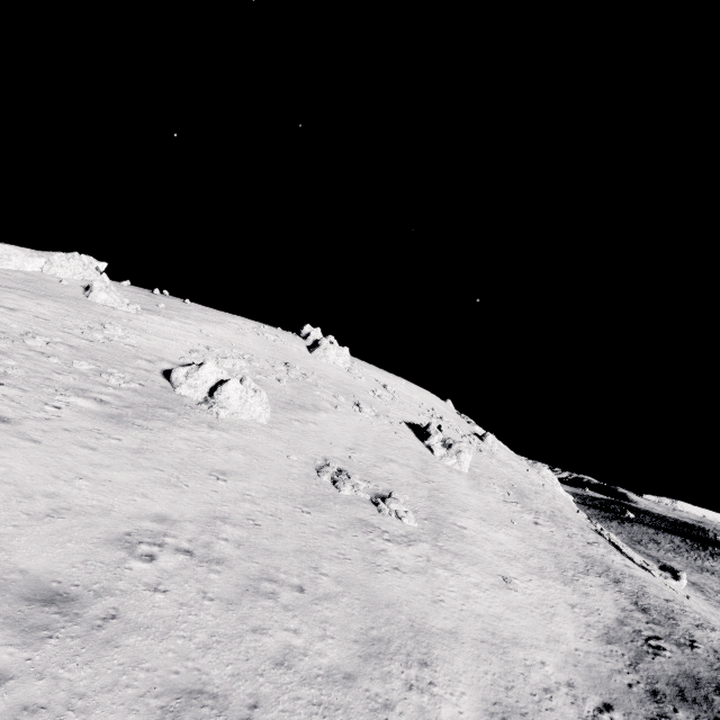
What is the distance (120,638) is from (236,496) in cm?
779

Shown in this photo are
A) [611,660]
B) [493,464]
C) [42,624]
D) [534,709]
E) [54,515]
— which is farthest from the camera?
[493,464]

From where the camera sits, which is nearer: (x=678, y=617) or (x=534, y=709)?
(x=534, y=709)

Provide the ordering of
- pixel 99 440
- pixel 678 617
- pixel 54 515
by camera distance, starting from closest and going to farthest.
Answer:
1. pixel 54 515
2. pixel 99 440
3. pixel 678 617

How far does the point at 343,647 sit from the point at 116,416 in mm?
15098

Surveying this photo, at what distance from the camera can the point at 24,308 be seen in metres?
26.8

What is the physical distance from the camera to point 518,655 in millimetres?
14914

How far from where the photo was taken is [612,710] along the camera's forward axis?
45.7ft

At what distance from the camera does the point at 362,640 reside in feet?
39.3

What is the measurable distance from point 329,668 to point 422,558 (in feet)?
31.0

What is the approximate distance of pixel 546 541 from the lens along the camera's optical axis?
98.1 ft

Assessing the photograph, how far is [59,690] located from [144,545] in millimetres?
4528

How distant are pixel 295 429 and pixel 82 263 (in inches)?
1435

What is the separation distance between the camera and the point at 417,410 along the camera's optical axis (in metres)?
54.8

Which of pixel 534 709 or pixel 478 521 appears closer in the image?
pixel 534 709

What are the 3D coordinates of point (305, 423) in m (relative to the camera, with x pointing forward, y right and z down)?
(29.20, -4.43, 5.16)

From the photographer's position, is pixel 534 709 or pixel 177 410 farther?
pixel 177 410

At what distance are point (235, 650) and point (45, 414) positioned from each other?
13494 millimetres

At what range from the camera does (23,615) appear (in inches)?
324

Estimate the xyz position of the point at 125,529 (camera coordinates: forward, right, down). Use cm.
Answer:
(1191, -776, 560)

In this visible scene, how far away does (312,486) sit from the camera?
20.6 metres

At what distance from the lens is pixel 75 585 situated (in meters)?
9.41

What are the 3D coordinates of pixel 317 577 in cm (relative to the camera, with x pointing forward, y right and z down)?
(1382, -162, 836)
